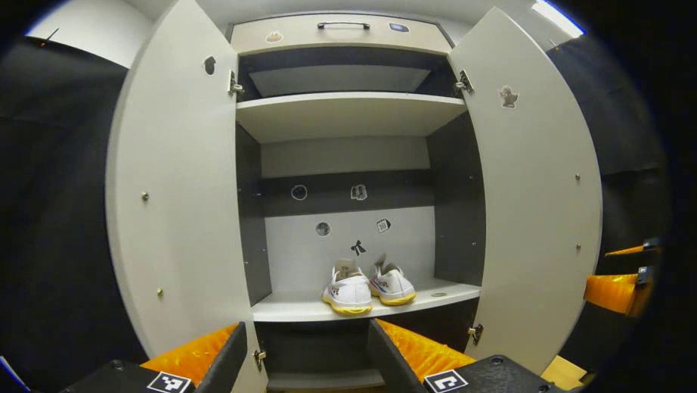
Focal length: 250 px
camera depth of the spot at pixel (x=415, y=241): 667 millimetres
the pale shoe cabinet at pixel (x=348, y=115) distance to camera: 503 millimetres
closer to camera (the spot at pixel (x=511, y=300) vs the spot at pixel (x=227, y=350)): the spot at pixel (x=227, y=350)
